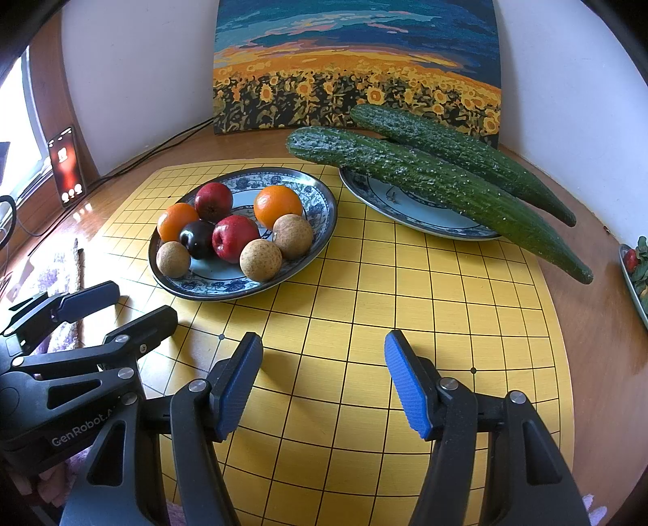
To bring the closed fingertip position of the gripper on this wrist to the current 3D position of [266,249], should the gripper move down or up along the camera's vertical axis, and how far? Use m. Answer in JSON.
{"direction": "up", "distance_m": 0.048}

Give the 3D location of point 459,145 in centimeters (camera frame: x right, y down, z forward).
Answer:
(12.7, -11.9, 18.8)

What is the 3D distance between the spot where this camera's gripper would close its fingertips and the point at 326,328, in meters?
0.007

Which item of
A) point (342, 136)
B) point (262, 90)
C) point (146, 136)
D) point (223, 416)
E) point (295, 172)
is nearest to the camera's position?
point (223, 416)

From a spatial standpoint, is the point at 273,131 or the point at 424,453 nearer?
the point at 424,453

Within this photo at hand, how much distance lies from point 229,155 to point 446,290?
0.31 meters

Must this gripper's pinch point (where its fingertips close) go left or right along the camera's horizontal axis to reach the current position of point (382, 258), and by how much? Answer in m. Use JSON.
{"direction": "right", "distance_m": 0.038}

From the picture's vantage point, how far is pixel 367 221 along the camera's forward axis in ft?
0.62

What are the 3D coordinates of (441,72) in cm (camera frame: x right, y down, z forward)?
(18.2, -31.1, 26.2)

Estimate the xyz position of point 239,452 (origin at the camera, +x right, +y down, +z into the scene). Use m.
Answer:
(-0.040, 0.086, 0.090)

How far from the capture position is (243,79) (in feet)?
1.01

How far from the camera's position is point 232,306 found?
0.469ft

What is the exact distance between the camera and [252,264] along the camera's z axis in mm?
128

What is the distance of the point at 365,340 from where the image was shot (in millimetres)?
128

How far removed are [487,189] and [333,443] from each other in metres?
0.17

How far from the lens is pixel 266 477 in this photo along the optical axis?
0.271ft

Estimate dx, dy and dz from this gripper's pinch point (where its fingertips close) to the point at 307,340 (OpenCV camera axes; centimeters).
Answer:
(-1.0, 0.0, 0.0)

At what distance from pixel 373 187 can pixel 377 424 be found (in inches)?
7.15

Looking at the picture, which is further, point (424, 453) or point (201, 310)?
point (201, 310)

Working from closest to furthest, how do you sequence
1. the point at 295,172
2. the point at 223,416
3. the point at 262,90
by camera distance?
the point at 223,416, the point at 295,172, the point at 262,90

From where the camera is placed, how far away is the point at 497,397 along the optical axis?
64mm

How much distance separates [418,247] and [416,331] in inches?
2.66

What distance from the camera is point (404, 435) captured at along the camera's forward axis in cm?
9.4

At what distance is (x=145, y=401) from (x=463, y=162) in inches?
10.97

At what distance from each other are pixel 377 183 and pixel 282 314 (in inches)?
5.73

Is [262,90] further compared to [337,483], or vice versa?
[262,90]

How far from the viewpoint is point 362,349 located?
0.409 ft
